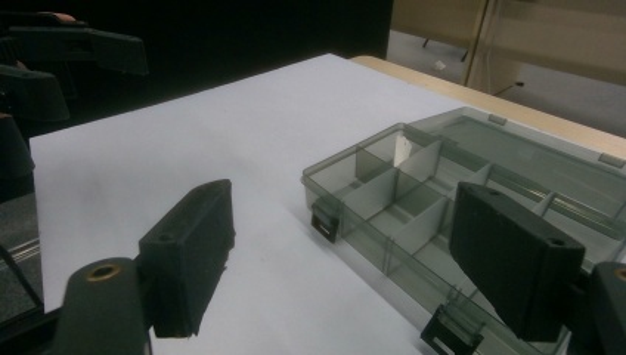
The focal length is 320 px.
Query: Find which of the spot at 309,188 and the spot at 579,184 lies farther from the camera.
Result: spot at 579,184
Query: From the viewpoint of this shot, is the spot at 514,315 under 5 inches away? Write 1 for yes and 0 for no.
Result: 1
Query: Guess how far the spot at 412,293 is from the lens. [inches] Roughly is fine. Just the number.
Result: 8
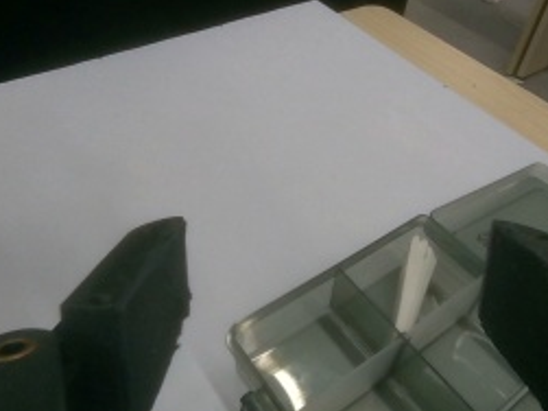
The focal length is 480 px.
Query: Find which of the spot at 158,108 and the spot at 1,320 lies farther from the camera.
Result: spot at 158,108
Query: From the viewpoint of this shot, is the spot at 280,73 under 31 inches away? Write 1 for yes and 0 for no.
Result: 1
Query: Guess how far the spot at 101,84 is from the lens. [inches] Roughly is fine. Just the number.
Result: 16
